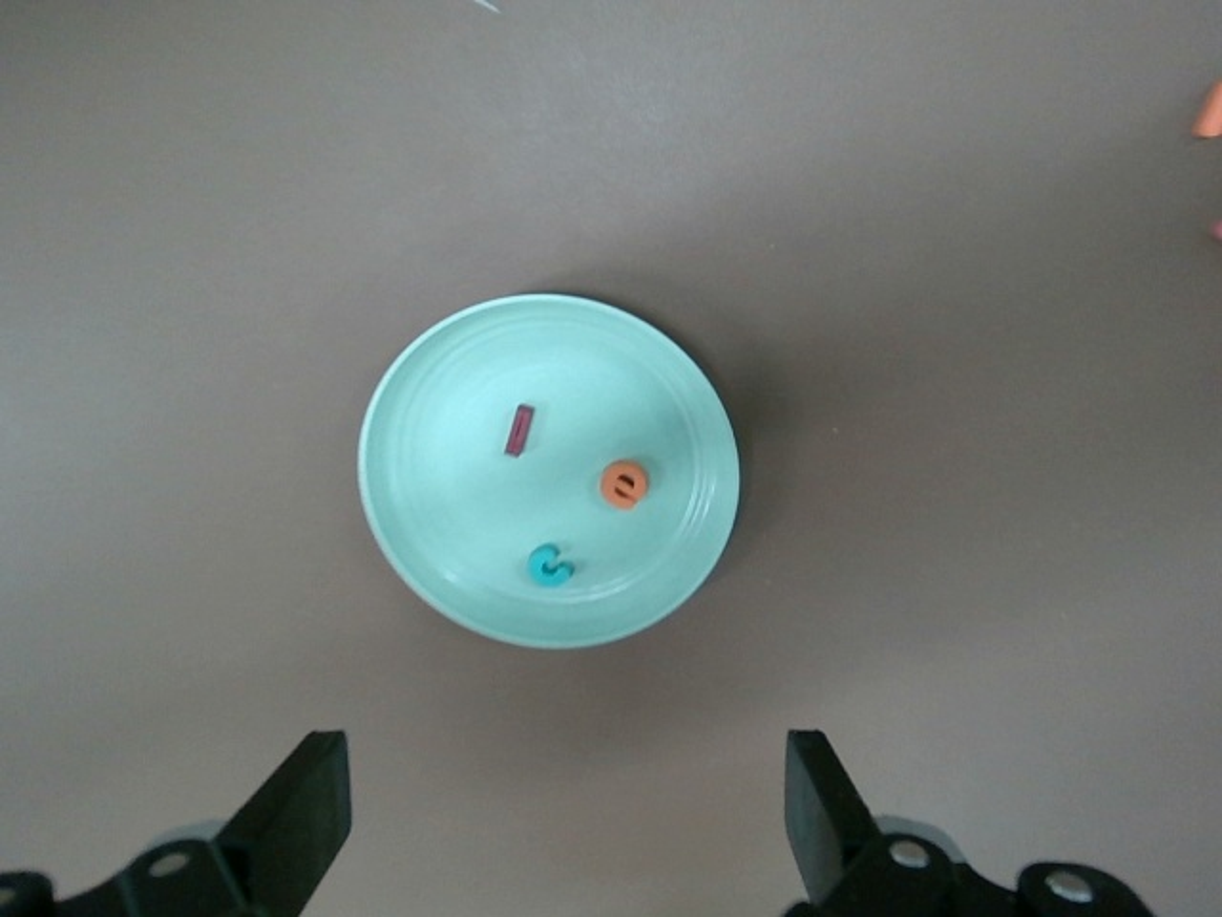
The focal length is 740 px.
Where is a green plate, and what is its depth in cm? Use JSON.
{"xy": [461, 511], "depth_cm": 40.8}
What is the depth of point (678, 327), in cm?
37.9
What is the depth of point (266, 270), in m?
0.373
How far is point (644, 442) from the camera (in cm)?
39.3
